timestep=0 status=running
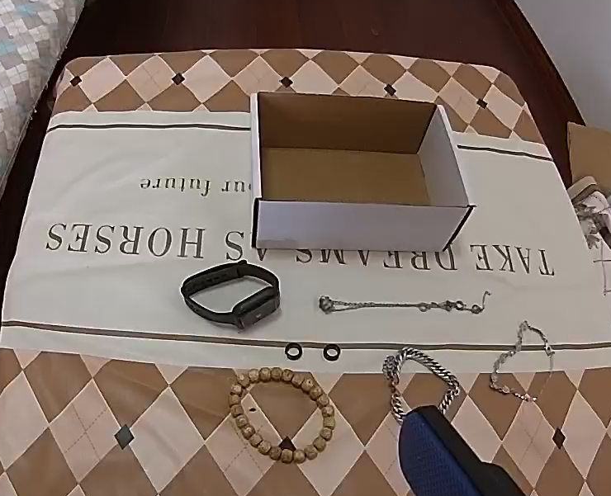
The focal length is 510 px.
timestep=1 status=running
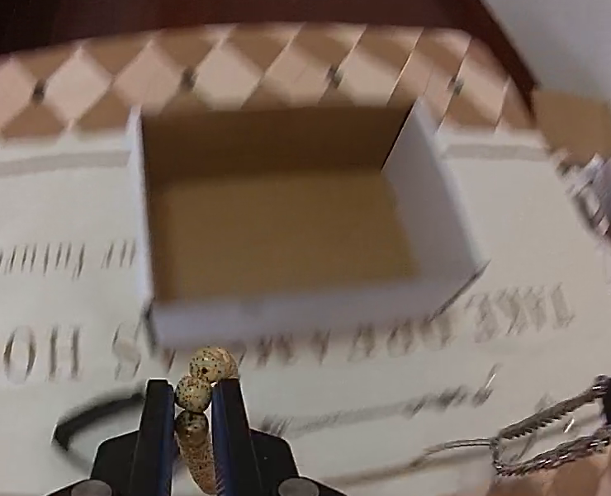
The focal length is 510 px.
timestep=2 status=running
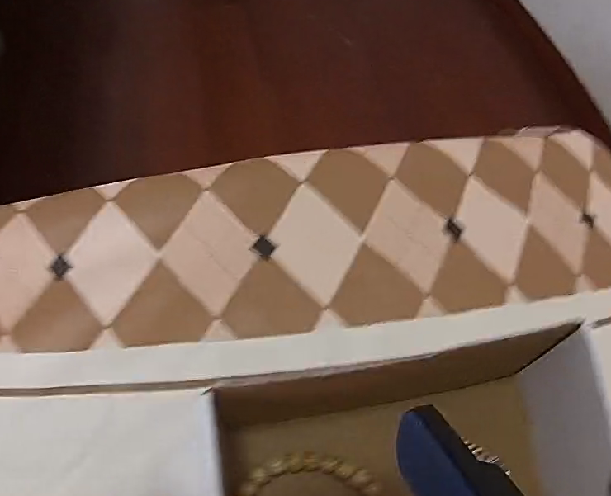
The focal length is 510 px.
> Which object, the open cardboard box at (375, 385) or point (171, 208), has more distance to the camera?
point (171, 208)
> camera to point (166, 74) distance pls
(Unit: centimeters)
101.3
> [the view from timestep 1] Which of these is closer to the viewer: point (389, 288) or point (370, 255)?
point (389, 288)
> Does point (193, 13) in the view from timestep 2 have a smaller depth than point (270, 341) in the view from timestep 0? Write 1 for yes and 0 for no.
0
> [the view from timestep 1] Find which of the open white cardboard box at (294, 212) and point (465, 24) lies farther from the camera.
point (465, 24)
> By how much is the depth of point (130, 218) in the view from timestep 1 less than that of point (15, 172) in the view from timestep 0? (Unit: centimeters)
24.2
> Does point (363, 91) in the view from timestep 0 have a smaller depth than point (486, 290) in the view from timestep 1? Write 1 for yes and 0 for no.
0
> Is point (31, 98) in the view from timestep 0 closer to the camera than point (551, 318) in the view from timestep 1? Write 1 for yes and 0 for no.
0
